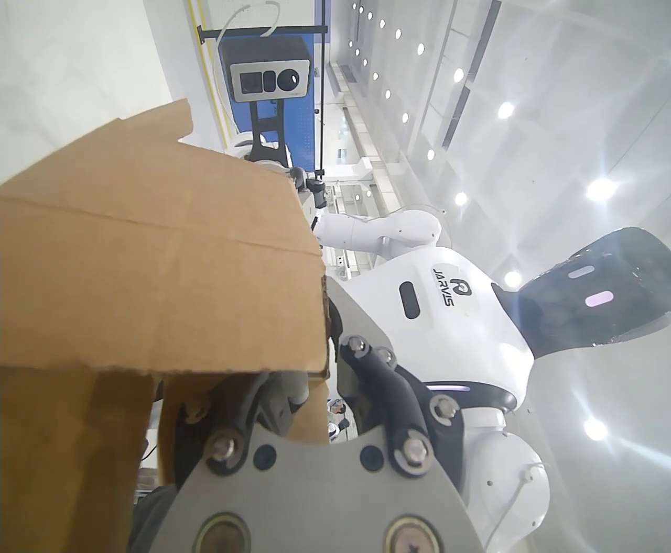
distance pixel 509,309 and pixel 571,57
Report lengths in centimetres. 482.2 centimetres
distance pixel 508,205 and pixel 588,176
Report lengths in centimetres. 111.2 centimetres
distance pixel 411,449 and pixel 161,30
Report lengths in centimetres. 247.3 centimetres
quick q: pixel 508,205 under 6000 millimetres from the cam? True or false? True
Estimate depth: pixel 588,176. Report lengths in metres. 2.958 metres
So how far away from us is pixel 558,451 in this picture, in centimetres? 325.0 centimetres
